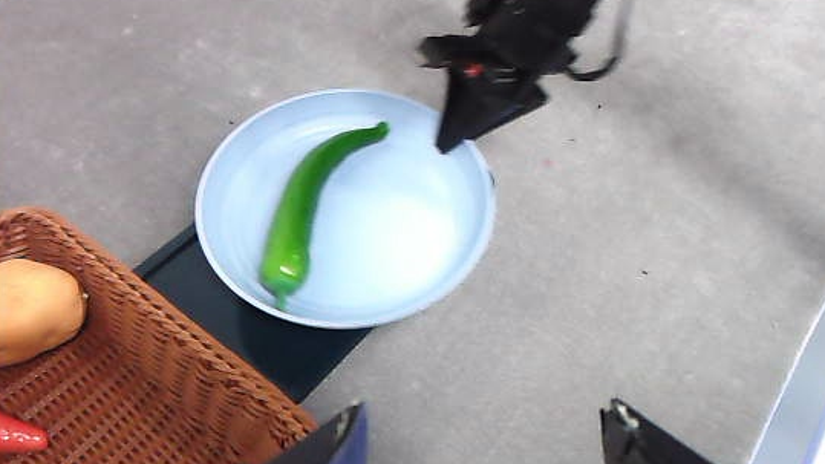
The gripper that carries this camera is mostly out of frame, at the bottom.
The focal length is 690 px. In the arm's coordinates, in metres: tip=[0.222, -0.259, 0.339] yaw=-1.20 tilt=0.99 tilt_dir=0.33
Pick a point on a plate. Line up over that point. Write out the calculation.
Plate: pixel (401, 238)
Where the gripper would land: below the picture
Offset right in the picture ≈ -0.053 m
Offset up in the picture ≈ 0.302 m
Picture right, in the arm's axes = (cos(yaw), sin(yaw)) = (cos(-1.20), sin(-1.20)) = (0.362, -0.932)
Picture up, in the arm's axes = (-sin(yaw), cos(yaw)) = (0.932, 0.362)
Move = offset right × picture right + offset up × picture up = -0.053 × (0.362, -0.932) + 0.302 × (0.932, 0.362) = (0.262, 0.159) m
New position = tip + move = (0.222, -0.259) + (0.262, 0.159) = (0.484, -0.100) m
Length of the move = √(0.262² + 0.159²) = 0.306 m
Lined up before the move (within 0.02 m)? 0.306 ≥ 0.02, so no
